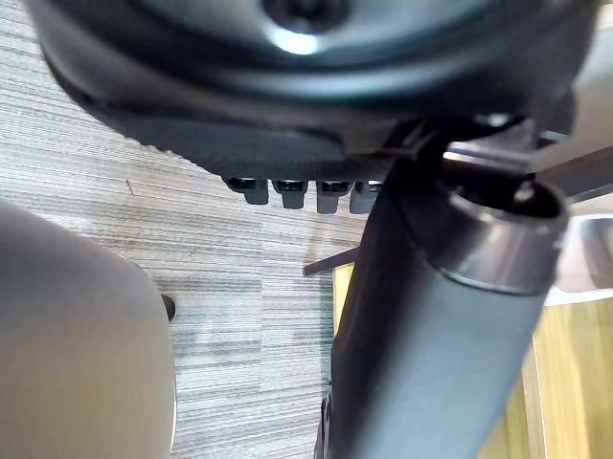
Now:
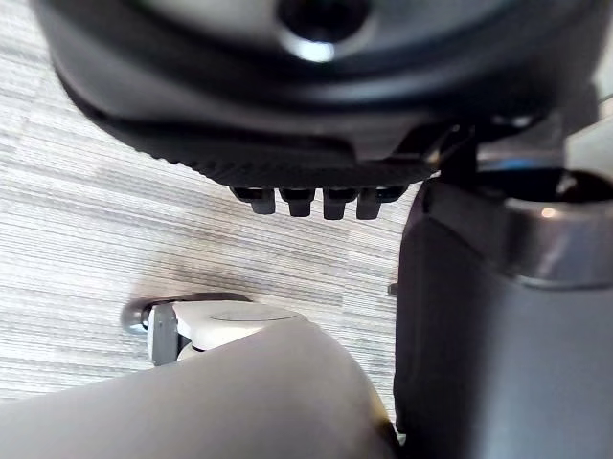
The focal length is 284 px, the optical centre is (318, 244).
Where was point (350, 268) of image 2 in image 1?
[265, 256]
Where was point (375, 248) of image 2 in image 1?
[288, 235]
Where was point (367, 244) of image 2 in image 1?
[279, 233]
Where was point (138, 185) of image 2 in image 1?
[36, 202]
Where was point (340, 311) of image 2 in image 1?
[260, 296]
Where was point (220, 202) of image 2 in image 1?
[126, 210]
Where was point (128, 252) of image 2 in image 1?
hidden
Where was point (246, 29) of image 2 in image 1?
moved
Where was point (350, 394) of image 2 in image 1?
[100, 334]
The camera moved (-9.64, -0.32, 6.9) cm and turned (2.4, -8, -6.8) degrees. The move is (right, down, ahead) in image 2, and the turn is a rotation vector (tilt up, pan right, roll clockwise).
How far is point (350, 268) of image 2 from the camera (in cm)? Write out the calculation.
Match in image 1: (265, 256)
Lens distortion: small
Without the rotation = (265, 256) rotated by (-2.4, 8, 6.8) degrees = (303, 264)
Disparity in x = 303 − 350 = -47 px
Pixels from centre = 303 − 318 = -15 px
Depth = (focal length × move right − pixels from centre × move ahead) ÷ disparity = (284 × (-9.64) − (-15) × 6.9) ÷ (-47) = (-2737.76 − (-103.5)) ÷ (-47) = -2634.26 ÷ (-47) = 56.0 cm
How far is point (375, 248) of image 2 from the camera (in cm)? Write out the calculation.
Match in image 1: (288, 235)
Lens distortion: small
Without the rotation = (288, 235) rotated by (-2.4, 8, 6.8) degrees = (328, 246)
Disparity in x = 328 − 375 = -47 px
Pixels from centre = 328 − 318 = 10 px
Depth = (focal length × move right − pixels from centre × move ahead) ÷ disparity = (284 × (-9.64) − 10 × 6.9) ÷ (-47) = (-2737.76 − 69) ÷ (-47) = -2806.76 ÷ (-47) = 59.7 cm
